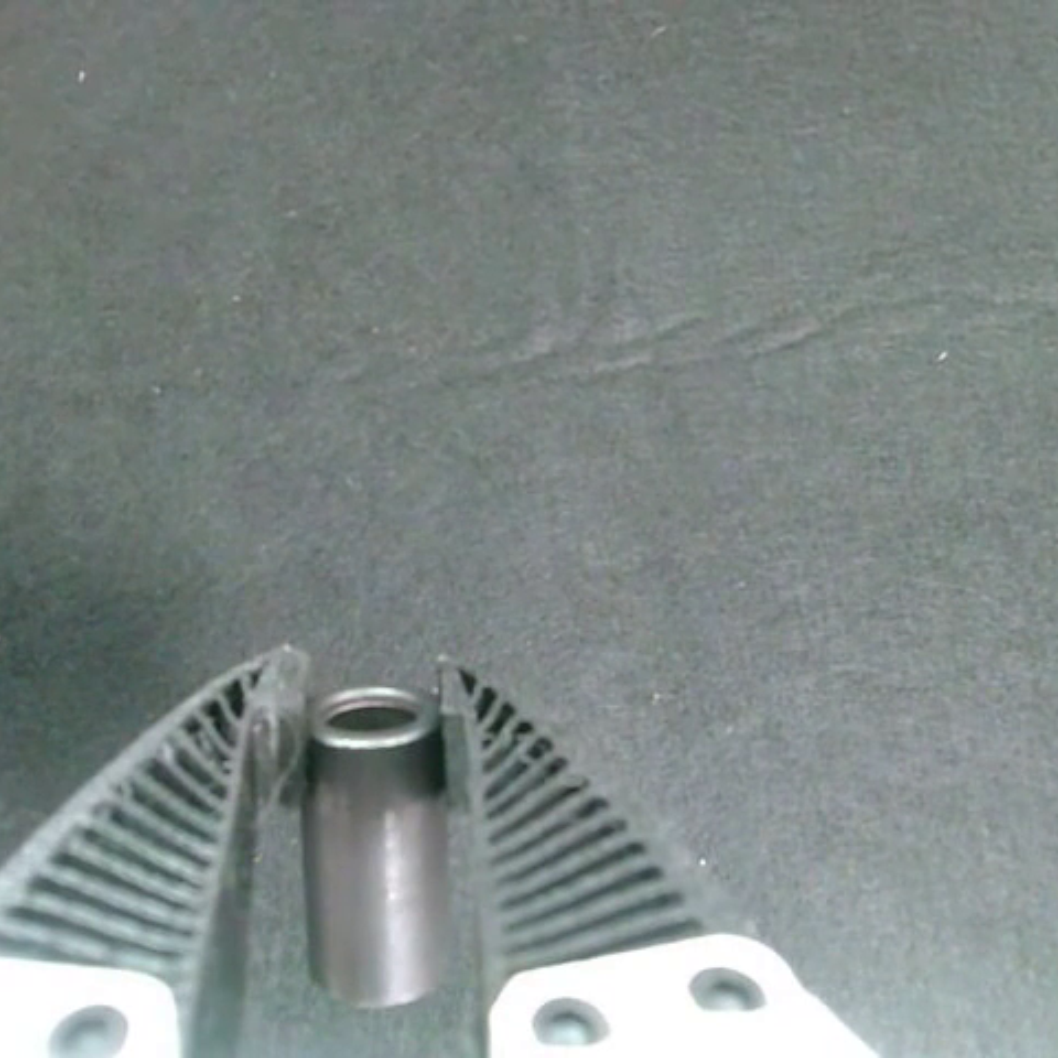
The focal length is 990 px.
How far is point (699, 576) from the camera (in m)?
0.217
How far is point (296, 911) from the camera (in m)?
0.197
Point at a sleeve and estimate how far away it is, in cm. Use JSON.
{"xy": [366, 838], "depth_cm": 12.5}
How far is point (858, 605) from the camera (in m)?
0.216
